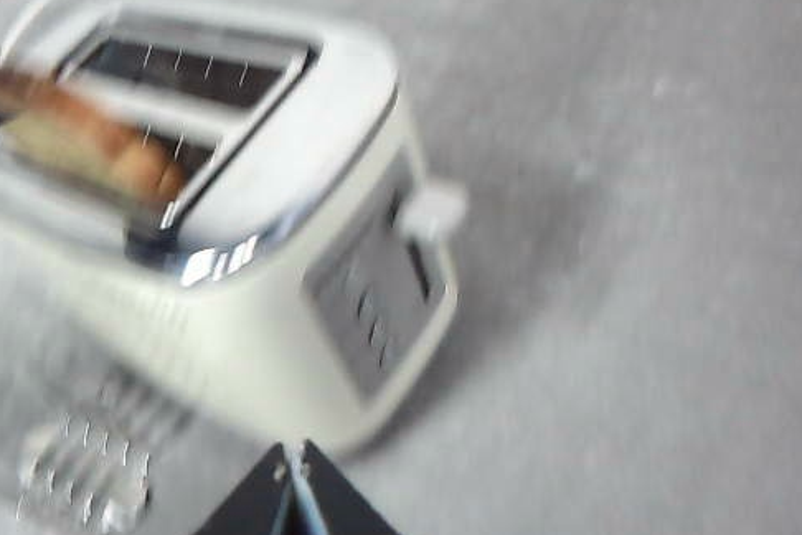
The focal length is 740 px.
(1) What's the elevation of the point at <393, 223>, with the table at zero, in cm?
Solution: approximately 12.9 cm
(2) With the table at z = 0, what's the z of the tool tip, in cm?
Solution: approximately 26.4 cm
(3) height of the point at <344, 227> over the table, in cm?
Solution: approximately 15.1 cm
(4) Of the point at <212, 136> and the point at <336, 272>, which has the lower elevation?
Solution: the point at <336, 272>
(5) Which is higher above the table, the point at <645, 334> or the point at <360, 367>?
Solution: the point at <360, 367>
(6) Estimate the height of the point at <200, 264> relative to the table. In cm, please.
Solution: approximately 17.7 cm
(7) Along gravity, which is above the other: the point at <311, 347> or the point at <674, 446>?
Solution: the point at <311, 347>
